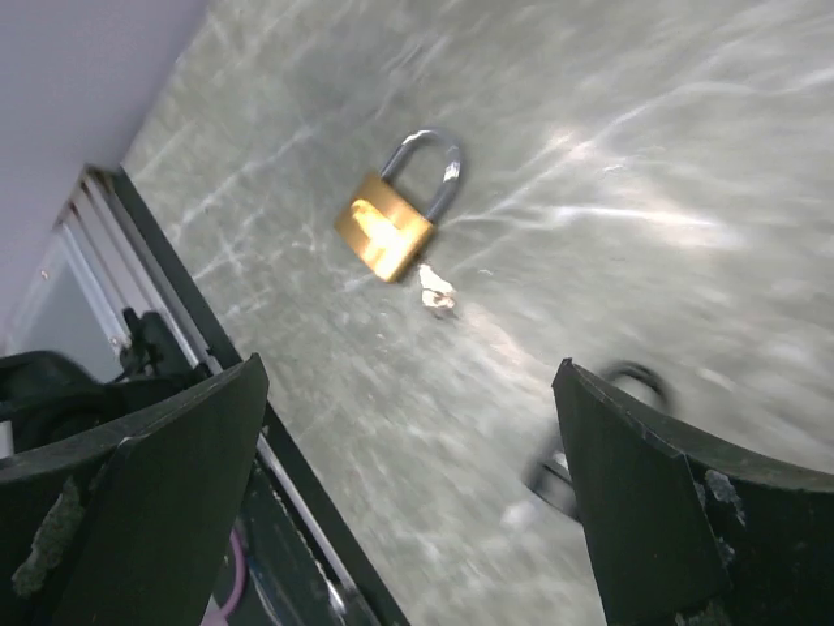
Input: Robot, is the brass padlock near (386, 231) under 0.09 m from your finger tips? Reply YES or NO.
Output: NO
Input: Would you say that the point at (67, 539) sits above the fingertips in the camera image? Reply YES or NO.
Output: NO
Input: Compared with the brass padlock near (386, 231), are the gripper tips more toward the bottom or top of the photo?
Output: bottom
